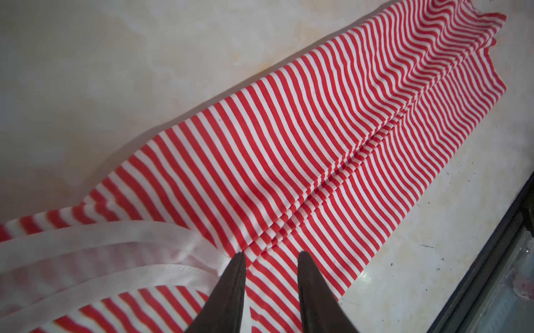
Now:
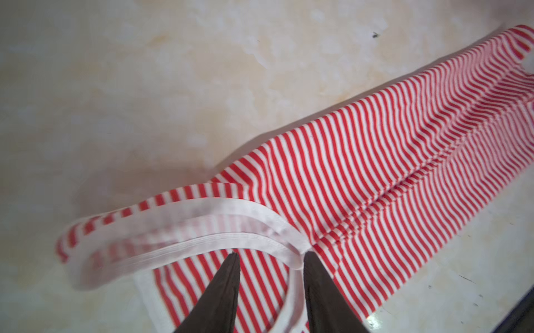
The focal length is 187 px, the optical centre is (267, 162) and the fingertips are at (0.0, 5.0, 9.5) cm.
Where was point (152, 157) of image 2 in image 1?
out of view
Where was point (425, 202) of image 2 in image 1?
[378, 176]
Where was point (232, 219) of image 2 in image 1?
[117, 251]
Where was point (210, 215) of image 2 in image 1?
[78, 252]
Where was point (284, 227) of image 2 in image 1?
[194, 244]
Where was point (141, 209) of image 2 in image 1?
out of view
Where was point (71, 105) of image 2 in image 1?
out of view
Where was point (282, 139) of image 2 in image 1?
[178, 130]
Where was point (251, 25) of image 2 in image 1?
out of view
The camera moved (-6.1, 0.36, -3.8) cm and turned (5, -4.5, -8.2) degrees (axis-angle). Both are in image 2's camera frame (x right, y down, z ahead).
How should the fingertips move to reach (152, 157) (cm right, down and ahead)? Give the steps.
Same point in image 1: out of view, so can't triangulate
Depth: about 15.3 cm
Right of the camera = (x - centre x) * depth / focal length = (152 - 267) * 15.3 / 187 = -9.4 cm
Down from the camera = (y - centre y) * depth / focal length = (157 - 162) * 15.3 / 187 = -0.4 cm
Offset = (right, down, depth) - fingertips = (-9.4, -0.4, 15.3) - (0.0, 5.0, 9.5) = (-9.4, -5.4, 5.8) cm
Between the fingers? no
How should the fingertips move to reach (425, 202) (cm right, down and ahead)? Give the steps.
Same point in image 1: (378, 176)
Lens distortion: small
Corrected for the turn = (378, 176) rotated by (-5, 4.5, 8.2) degrees = (396, 212)
Disparity in x = 396 - 425 = -29 px
Pixels from centre = 396 - 267 = 129 px
Depth = (focal length * move right - pixels from centre * move ahead) / disparity = (187 * (-6.1) - 129 * (-3.8)) / (-29) = (-1140.7 - (-490.2)) / (-29) = -650.5 / (-29) = 22.4 cm
Right of the camera: about 18.9 cm
Down from the camera: about 4.5 cm
Offset = (right, down, depth) - fingertips = (18.9, 4.5, 22.4) - (0.0, 5.0, 9.5) = (18.9, -0.5, 12.9) cm
Between the fingers? no
